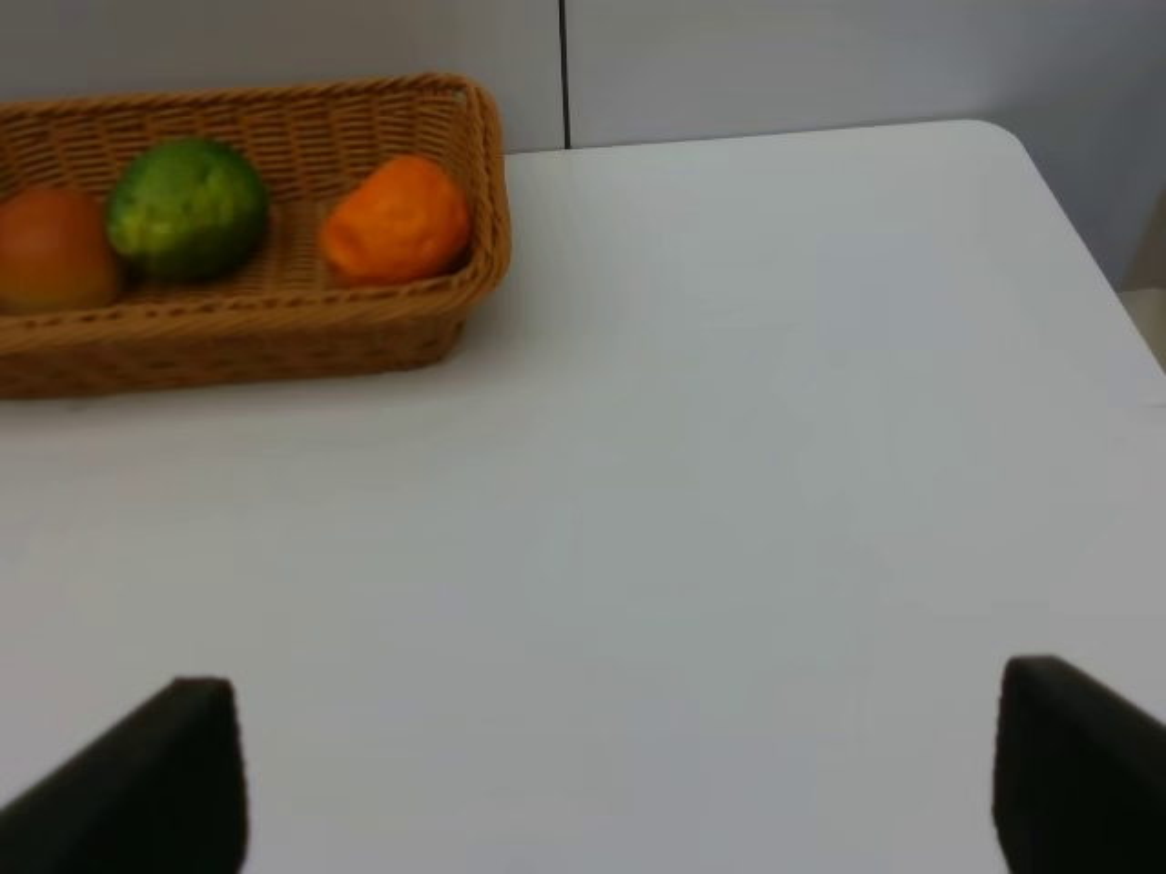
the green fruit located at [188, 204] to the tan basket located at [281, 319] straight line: 4.4 inches
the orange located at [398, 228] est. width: 2.8 inches
